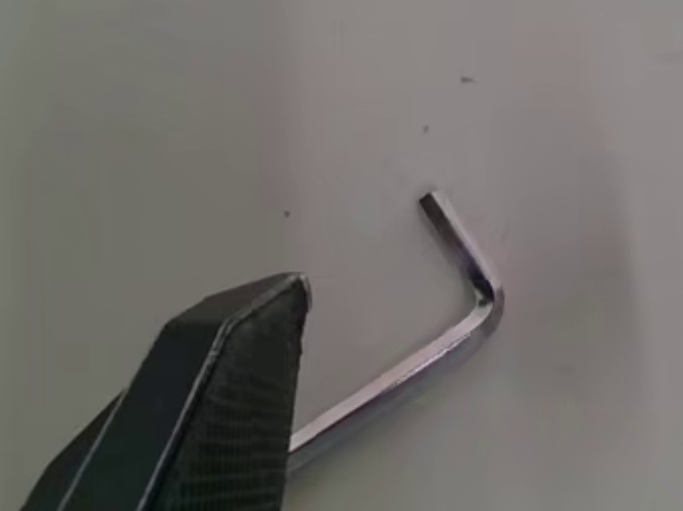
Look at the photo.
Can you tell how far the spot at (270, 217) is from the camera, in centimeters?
14.2 centimeters.
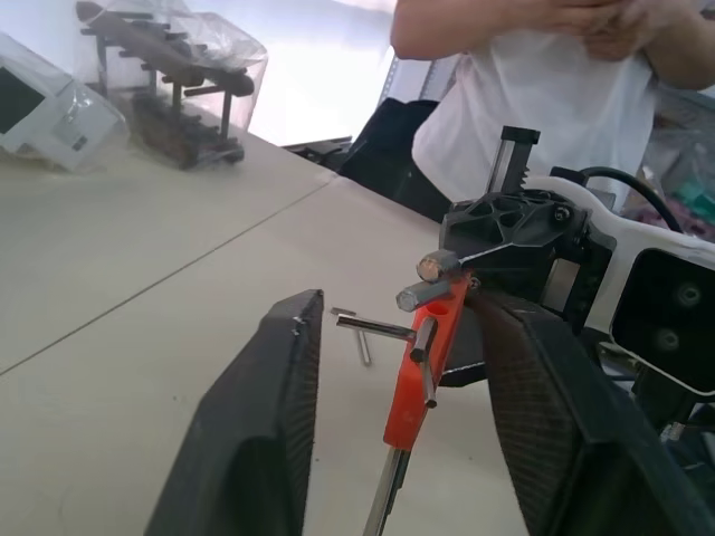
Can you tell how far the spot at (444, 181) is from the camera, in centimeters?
71.5 centimeters.
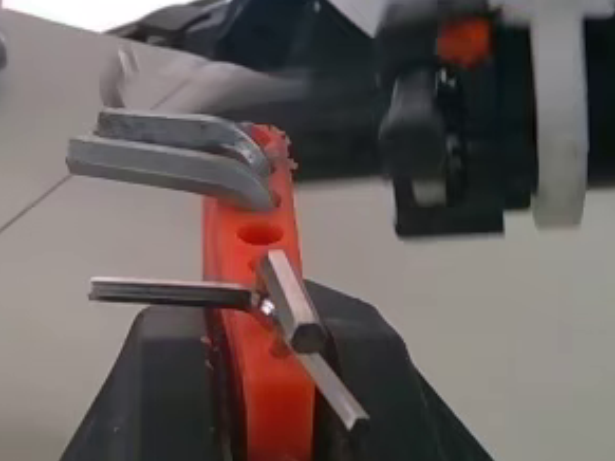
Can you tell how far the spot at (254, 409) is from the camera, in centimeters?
7.2 centimeters.
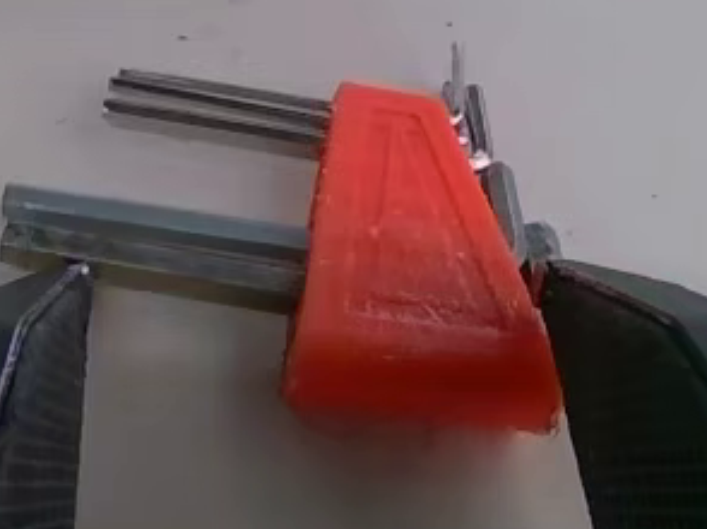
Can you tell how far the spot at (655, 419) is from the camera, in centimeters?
8.2 centimeters.
